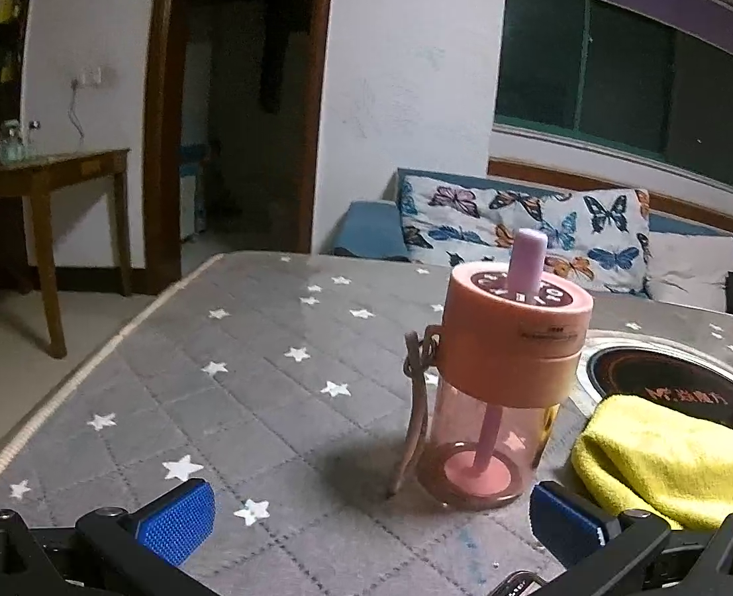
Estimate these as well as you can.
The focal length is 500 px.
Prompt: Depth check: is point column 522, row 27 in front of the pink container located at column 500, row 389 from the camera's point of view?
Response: No

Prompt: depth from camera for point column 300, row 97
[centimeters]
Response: 398.4 cm from the camera.

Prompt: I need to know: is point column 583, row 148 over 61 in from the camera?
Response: Yes

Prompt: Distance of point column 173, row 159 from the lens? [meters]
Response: Its depth is about 2.444 m.

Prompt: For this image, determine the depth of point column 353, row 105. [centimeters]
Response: Somewhere near 216.6 cm.

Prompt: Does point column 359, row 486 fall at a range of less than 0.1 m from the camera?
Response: No

